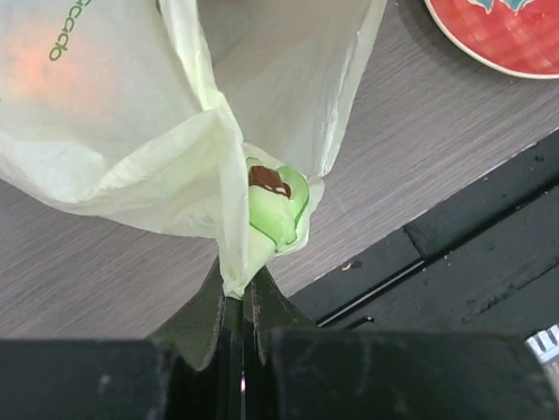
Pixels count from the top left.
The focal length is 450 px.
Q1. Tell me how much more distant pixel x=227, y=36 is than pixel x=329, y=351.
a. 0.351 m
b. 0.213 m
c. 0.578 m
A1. a.

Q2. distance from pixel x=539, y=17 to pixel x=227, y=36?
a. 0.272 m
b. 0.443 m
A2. a.

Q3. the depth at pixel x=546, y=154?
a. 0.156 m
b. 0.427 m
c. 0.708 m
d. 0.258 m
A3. b.

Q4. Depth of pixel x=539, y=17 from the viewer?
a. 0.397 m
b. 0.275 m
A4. a.

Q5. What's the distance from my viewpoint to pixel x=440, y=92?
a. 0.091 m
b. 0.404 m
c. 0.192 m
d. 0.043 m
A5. b.

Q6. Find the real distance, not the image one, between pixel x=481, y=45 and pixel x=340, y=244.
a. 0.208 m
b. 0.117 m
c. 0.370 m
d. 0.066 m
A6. a.

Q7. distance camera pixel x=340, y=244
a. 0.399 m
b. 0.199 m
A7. a.

